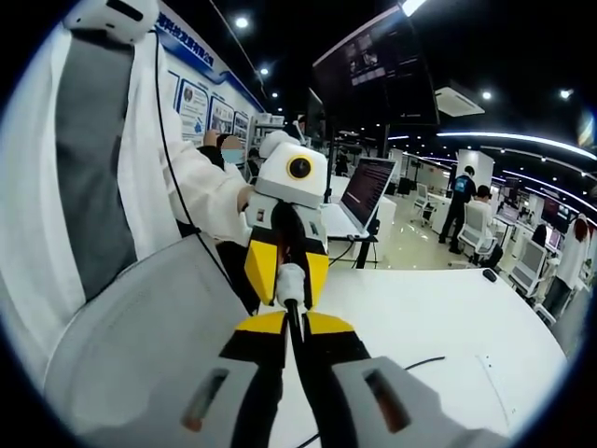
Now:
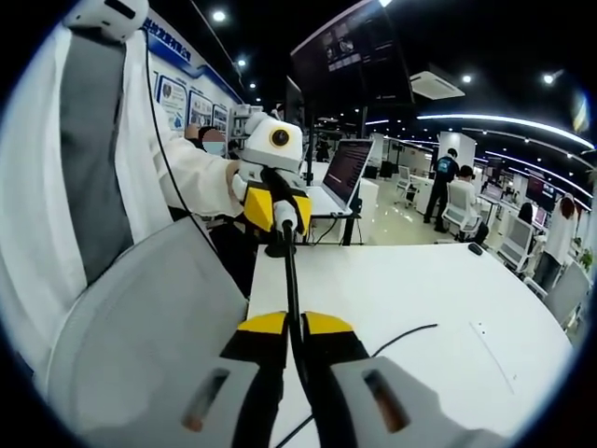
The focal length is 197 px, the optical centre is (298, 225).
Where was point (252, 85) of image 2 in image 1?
[274, 94]
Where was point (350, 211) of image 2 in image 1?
[367, 234]
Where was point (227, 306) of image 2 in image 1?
[231, 326]
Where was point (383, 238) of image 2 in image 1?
[398, 258]
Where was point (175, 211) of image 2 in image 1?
[184, 226]
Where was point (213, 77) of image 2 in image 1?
[235, 84]
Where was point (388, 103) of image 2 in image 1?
[413, 122]
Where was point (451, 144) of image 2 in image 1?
[469, 162]
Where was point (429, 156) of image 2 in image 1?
[447, 174]
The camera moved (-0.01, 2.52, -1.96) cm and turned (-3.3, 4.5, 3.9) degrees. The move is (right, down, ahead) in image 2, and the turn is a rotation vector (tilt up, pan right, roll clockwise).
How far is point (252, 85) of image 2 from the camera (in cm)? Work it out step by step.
Match in image 1: (274, 94)
Lens distortion: too large to triangulate
Estimated depth ≈ 373.9 cm
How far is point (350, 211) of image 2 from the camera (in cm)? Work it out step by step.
Match in image 1: (367, 234)
Lens distortion: small
Corrected for the turn = (367, 234) rotated by (3.3, -4.5, -3.9) degrees = (350, 218)
Disparity in y = 218 - 211 = 7 px, too small to triangulate
Estimated depth ≈ 61.6 cm
